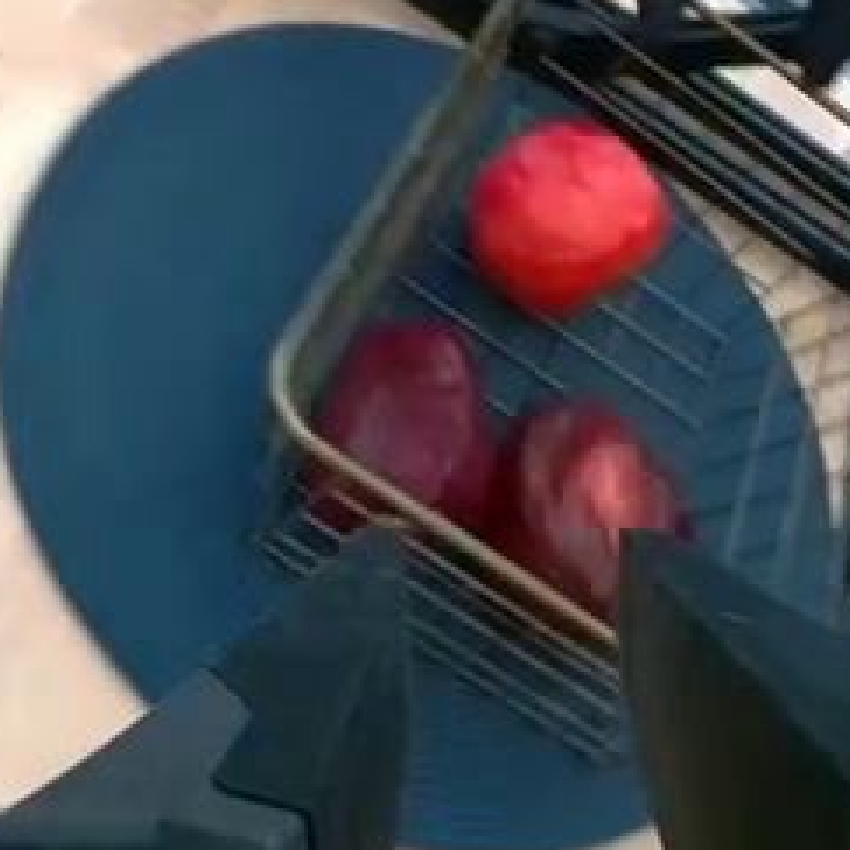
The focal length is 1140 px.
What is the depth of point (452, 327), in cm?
49.0
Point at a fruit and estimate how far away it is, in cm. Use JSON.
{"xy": [571, 201], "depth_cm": 45.8}
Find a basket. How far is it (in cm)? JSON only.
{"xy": [739, 411], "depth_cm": 54.3}
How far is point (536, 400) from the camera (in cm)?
49.3
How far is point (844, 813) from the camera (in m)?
0.060
